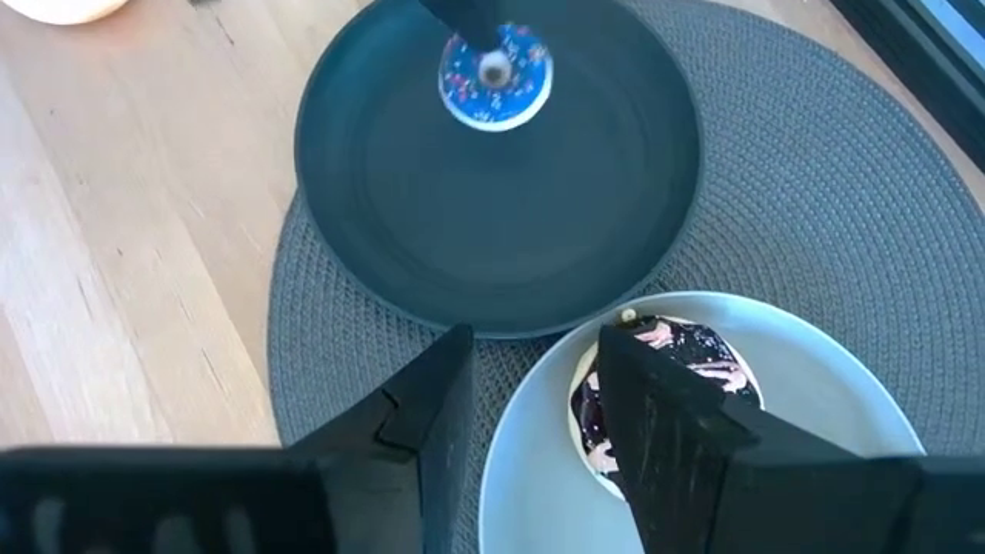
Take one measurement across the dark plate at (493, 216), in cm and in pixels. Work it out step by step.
True span ≈ 19.3 cm
Opposite edges: (297, 169), (699, 169)
Span in pixels = 699 - 297 = 402 px
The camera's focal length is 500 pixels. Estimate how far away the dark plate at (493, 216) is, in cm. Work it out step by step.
Distance = focal length × true span / span in pixels = 500 × 19.3 / 402 = 24.0 cm
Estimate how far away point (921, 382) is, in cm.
24.3
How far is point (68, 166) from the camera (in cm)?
26.5
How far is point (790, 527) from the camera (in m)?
0.048
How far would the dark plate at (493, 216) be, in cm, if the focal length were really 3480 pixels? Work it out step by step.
Distance = focal length × true span / span in pixels = 3480 × 19.3 / 402 = 167.1 cm
